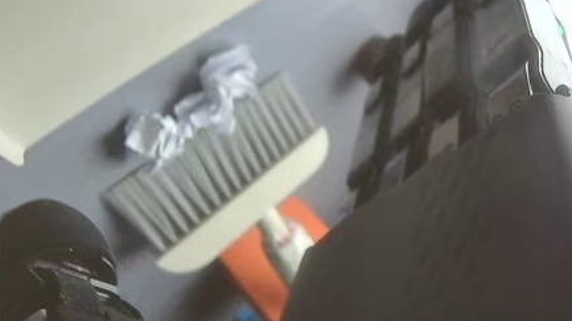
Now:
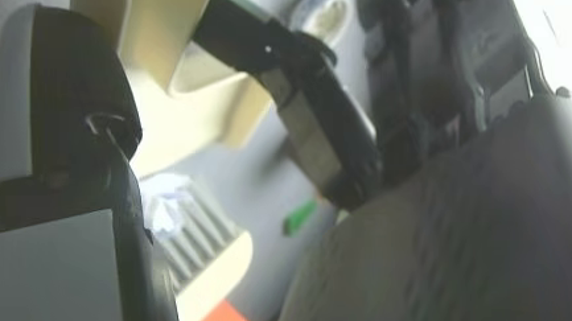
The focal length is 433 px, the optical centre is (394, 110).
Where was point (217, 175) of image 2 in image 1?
[301, 74]
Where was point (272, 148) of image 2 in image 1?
[346, 63]
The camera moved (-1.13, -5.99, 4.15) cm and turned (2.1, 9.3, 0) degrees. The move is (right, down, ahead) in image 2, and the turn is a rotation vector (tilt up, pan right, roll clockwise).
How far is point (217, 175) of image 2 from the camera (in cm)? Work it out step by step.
Same point in image 1: (301, 74)
Lens distortion: small
Without the rotation = (301, 74) rotated by (-2.1, -9.3, 0) degrees = (224, 89)
Parallax in y = 89 - 175 = -86 px
Pixels from centre = 89 - 110 = -21 px
Depth = (focal length × move down - pixels from centre × move ahead) / parallax = (433 × (-5.99) - (-21) × 4.15) / (-86) = (-2593.67 - (-87.15)) / (-86) = -2506.52 / (-86) = 29.1 cm
